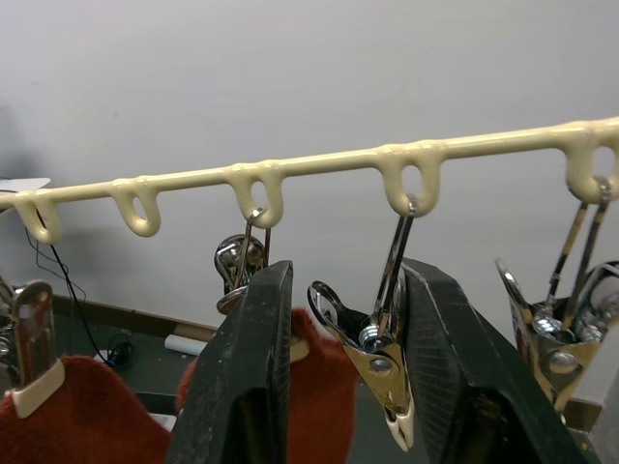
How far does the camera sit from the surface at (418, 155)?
about 3.9 inches
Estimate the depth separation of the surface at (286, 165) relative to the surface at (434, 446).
about 1.6 inches
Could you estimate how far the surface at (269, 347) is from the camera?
about 2.6 inches
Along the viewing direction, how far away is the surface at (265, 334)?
about 2.7 inches
